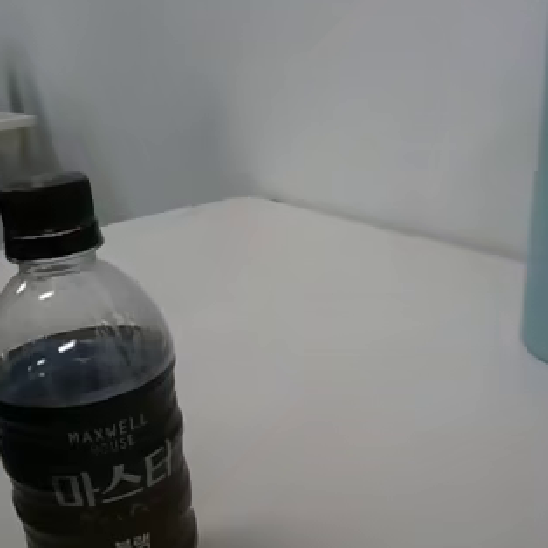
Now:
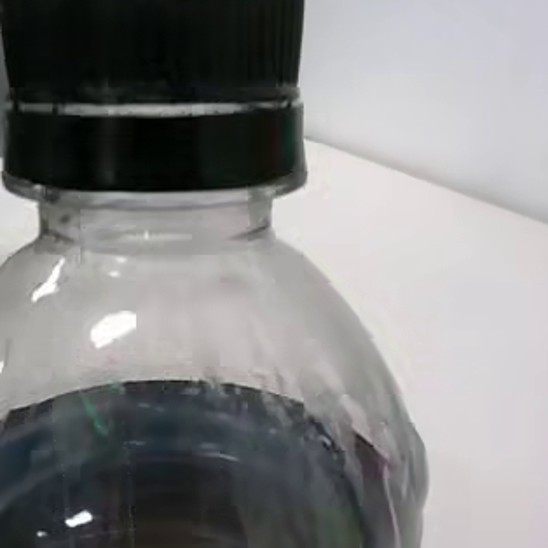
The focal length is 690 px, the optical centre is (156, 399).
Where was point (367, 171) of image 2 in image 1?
[315, 221]
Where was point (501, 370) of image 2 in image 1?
[379, 349]
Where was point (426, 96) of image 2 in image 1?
[352, 157]
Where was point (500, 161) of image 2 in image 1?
[411, 200]
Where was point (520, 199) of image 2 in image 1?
[431, 228]
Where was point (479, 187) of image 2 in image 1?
[401, 222]
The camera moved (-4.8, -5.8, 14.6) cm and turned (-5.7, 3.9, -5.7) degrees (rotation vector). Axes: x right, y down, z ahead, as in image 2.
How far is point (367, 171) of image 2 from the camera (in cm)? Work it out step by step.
Same point in image 1: (315, 221)
Lens distortion: small
Without the rotation = (315, 221) rotated by (5.7, -3.9, 5.7) degrees = (291, 164)
Disparity in x = 291 − 367 = -76 px
Pixels from centre = 291 − 156 = 135 px
Depth = (focal length × move right − pixels from centre × move ahead) / disparity = (690 × (-4.8) − 135 × 14.6) / (-76) = (-3312 − 1971) / (-76) = -5283 / (-76) = 69.5 cm
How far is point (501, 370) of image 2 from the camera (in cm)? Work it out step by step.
Same point in image 1: (379, 349)
Lens distortion: small
Without the rotation = (379, 349) rotated by (5.7, -3.9, 5.7) degrees = (337, 301)
Disparity in x = 337 − 501 = -164 px
Pixels from centre = 337 − 156 = 181 px
Depth = (focal length × move right − pixels from centre × move ahead) / disparity = (690 × (-4.8) − 181 × 14.6) / (-164) = (-3312 − 2642.6) / (-164) = -5954.6 / (-164) = 36.3 cm
